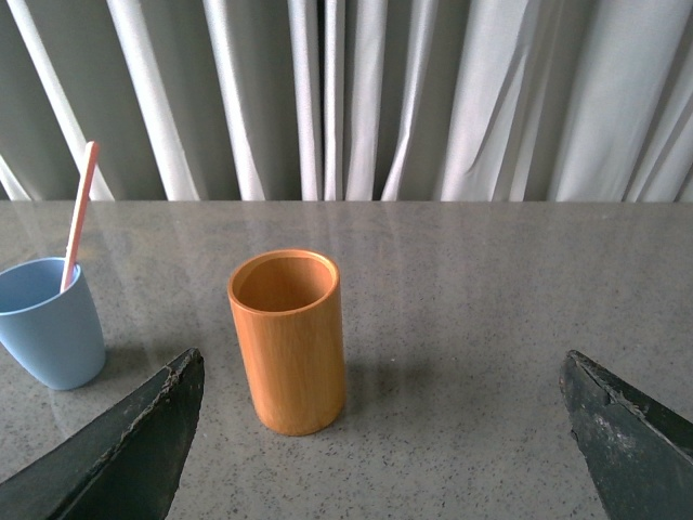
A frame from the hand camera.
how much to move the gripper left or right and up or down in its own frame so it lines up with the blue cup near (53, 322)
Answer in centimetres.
left 24.4, then down 14.2

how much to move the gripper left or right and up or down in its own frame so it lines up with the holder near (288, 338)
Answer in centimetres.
left 4.7, then down 11.8

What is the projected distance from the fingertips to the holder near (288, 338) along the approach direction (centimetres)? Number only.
14.9

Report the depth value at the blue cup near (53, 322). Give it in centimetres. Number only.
34.3

